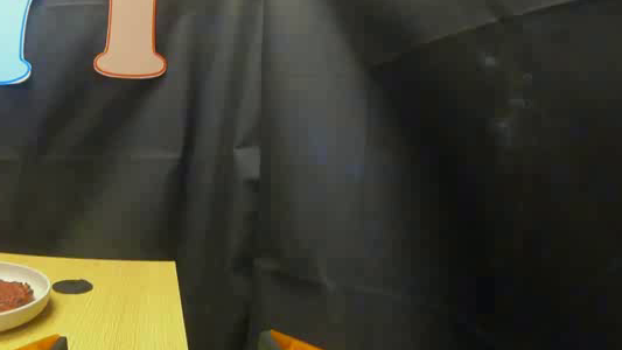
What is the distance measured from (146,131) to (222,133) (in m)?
0.147

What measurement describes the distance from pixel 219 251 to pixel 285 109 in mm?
334

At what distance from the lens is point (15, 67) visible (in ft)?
1.857

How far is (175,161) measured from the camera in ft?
2.253

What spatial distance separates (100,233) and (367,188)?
503 mm

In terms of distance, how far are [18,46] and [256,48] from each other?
1.630ft

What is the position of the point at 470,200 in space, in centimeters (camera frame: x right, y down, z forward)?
(30.5, 4.7, 66.8)

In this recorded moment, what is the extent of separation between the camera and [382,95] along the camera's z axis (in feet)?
2.274

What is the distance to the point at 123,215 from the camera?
0.647 meters

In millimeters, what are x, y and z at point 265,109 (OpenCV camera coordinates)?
(-84, -146, 732)

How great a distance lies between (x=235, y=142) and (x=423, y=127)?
36.2 cm

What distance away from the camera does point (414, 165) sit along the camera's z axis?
2.250ft

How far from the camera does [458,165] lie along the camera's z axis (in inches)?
26.80

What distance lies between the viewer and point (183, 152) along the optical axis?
0.697 m

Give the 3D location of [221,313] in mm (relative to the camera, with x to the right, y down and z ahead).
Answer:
(-160, 311, 690)

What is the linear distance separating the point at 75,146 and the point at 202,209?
0.938 ft

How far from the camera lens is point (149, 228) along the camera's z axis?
0.661 metres

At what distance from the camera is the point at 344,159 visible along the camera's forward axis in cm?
68.0
